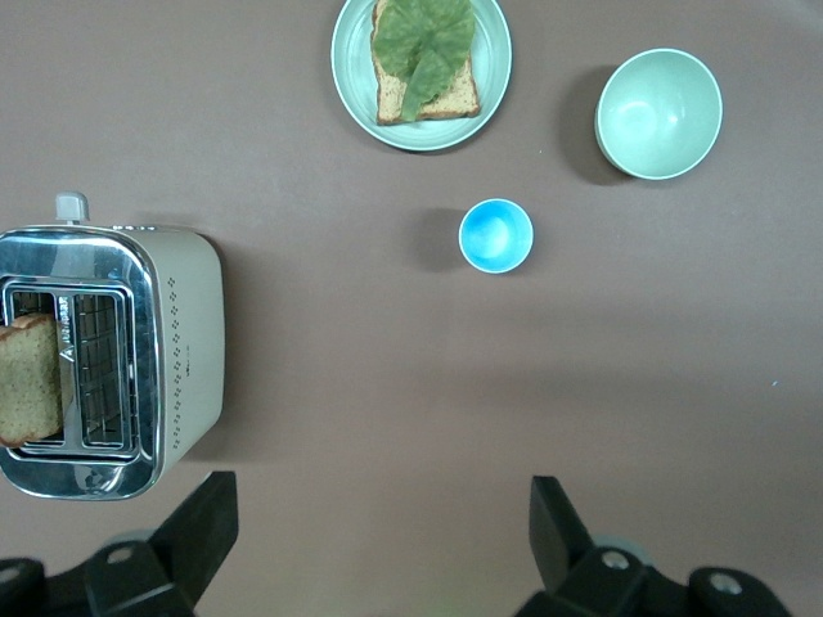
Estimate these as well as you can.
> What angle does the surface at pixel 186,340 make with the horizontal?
90°
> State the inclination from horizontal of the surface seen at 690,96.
53°
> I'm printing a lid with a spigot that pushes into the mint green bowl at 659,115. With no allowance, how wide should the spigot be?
126 mm
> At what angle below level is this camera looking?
82°
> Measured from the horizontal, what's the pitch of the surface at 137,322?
3°
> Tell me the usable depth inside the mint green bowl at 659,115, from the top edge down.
39 mm
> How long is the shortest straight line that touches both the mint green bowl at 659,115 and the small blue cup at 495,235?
108 mm
